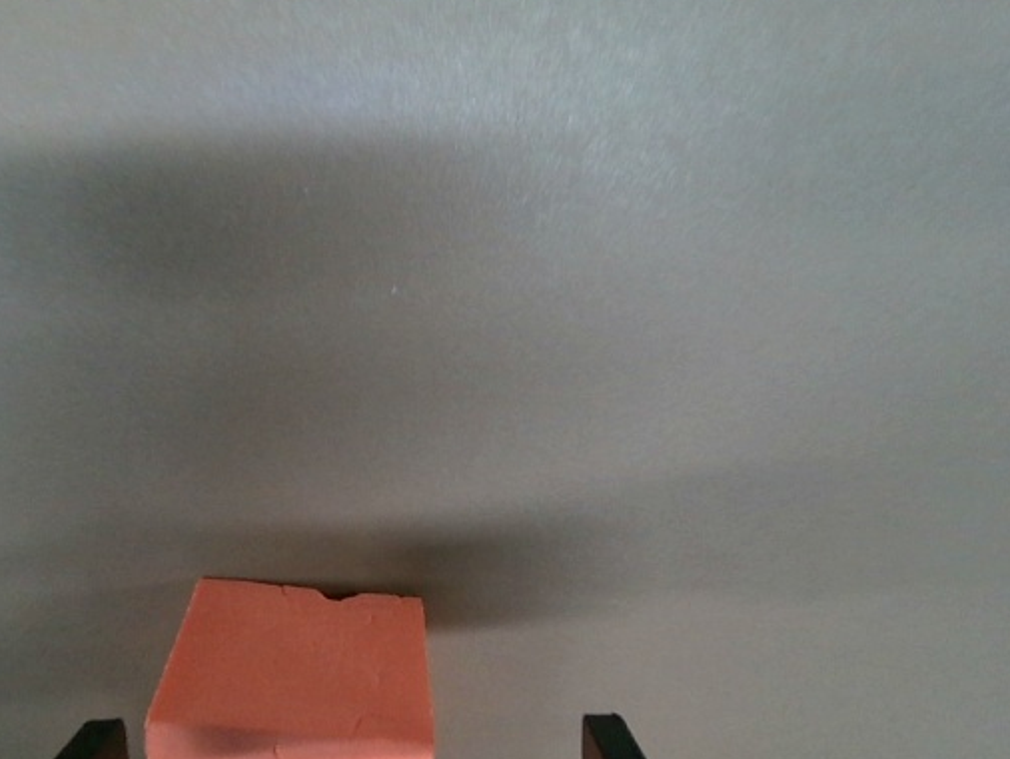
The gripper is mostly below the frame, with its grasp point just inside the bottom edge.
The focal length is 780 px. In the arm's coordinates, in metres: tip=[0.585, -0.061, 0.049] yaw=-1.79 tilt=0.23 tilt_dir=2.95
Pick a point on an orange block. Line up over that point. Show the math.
Orange block: pixel (288, 754)
Where the gripper would land: (358, 715)
Offset right in the image ≈ -0.014 m
Offset up in the image ≈ -0.004 m
Image right, in the arm's axes = (cos(yaw), sin(yaw)) = (cos(-1.79), sin(-1.79)) = (-0.217, -0.976)
Image up, in the arm's axes = (-sin(yaw), cos(yaw)) = (0.976, -0.217)
Move = offset right × image right + offset up × image up = -0.014 × (-0.217, -0.976) + (-0.004) × (0.976, -0.217) = (-0.001, 0.015) m
Target = tip + move = (0.585, -0.061) + (-0.001, 0.015) = (0.584, -0.046) m
Distance to move = √((-0.001)² + 0.015²) = 0.015 m
Lined up already (within 0.02 m)? 0.015 < 0.02, so yes
